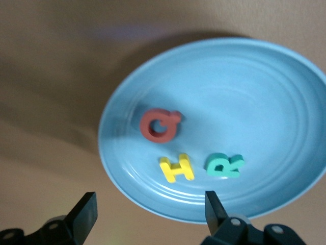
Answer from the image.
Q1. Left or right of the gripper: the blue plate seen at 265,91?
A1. right

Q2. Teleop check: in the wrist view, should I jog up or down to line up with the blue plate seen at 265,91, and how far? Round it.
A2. 8 cm up

